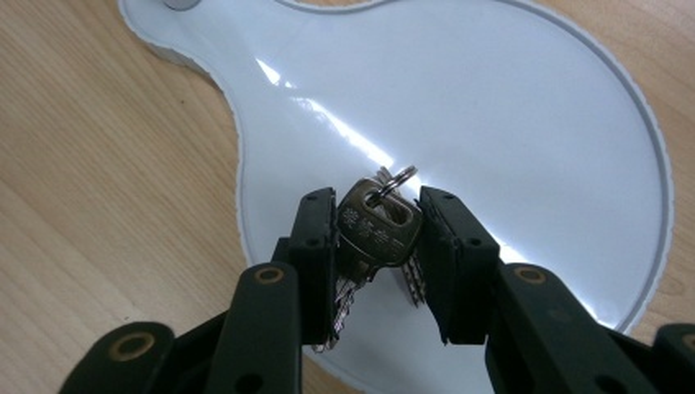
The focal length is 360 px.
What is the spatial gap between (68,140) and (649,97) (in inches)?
10.37

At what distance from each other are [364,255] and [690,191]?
0.491ft

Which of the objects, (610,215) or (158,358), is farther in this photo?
(610,215)

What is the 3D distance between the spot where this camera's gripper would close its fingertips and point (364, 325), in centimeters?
5.1

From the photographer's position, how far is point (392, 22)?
0.504 feet

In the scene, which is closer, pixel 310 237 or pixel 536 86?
pixel 310 237

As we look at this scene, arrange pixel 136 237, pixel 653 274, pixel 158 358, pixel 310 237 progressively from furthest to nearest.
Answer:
pixel 136 237 > pixel 653 274 > pixel 310 237 > pixel 158 358

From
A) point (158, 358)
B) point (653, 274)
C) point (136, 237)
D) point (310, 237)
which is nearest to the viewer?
point (158, 358)

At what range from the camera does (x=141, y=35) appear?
0.15 m

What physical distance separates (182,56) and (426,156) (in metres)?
0.12

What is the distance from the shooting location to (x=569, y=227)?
14.0cm

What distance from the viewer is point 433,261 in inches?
3.49

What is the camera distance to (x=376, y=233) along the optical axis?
9.2 cm

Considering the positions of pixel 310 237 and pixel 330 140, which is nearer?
pixel 310 237

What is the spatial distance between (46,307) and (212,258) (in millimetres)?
80

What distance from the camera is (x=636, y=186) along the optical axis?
0.14 m

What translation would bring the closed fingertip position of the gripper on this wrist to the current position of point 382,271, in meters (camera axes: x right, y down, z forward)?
(0.005, 0.023, 0.029)

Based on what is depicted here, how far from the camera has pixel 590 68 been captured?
0.479 feet

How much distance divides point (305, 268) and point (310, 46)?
0.11m

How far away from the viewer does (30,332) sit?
0.16m

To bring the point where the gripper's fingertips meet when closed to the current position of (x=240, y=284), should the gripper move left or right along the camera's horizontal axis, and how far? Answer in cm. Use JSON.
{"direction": "left", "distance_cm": 2.9}

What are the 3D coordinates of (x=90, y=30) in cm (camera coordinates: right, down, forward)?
(-12.5, -8.1, 17.2)

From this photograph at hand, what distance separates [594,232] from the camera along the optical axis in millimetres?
139

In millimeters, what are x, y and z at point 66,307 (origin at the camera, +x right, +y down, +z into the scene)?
(-127, 50, 160)

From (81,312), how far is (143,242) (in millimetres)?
42

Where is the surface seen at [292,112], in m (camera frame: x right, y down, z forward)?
(-0.023, -0.036, 0.152)

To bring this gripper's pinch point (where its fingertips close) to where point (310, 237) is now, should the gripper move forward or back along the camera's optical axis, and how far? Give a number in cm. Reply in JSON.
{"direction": "back", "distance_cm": 3.4}
